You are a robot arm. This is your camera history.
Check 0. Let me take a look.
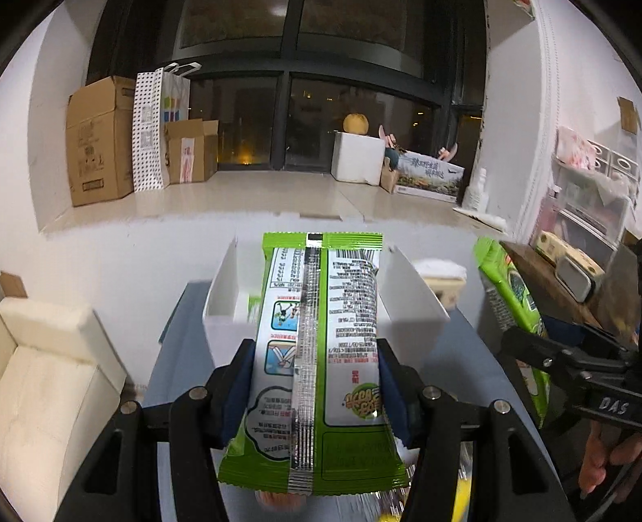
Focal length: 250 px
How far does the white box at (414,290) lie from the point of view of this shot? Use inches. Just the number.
14.1
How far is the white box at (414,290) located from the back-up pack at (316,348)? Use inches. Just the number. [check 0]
11.5
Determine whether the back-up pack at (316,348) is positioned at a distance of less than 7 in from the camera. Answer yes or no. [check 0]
yes
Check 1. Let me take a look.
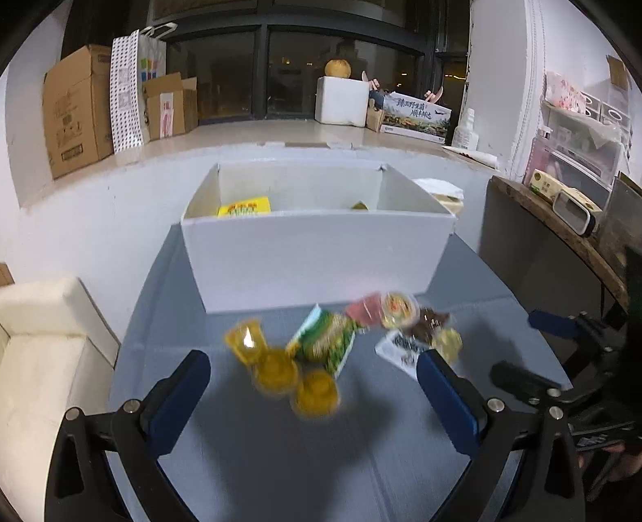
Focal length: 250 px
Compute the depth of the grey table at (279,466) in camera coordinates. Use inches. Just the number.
5.6
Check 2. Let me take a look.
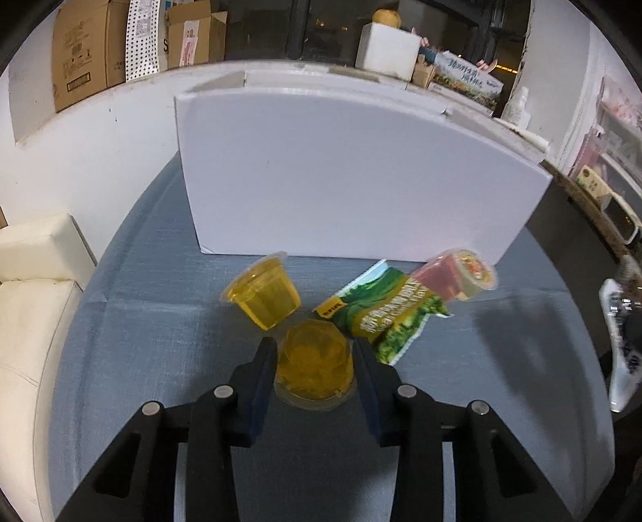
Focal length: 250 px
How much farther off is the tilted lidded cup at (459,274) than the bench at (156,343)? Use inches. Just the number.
1.4
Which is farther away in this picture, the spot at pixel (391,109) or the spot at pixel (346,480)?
spot at pixel (391,109)
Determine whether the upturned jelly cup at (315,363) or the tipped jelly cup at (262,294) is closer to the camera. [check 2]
upturned jelly cup
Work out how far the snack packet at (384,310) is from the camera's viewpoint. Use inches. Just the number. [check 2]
5.3
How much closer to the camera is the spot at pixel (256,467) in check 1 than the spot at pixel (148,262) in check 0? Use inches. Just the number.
13.2
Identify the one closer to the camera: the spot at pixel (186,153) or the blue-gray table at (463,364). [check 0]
blue-gray table at (463,364)
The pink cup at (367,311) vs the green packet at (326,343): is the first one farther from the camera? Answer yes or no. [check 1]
yes
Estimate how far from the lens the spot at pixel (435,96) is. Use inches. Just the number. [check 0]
33.5
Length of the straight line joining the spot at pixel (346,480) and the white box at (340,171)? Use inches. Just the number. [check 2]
6.5
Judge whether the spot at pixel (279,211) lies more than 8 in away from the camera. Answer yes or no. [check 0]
yes
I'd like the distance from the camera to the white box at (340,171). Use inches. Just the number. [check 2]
5.4
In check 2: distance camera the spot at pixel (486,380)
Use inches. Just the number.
5.2
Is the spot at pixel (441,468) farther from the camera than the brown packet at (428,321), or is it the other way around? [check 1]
brown packet at (428,321)
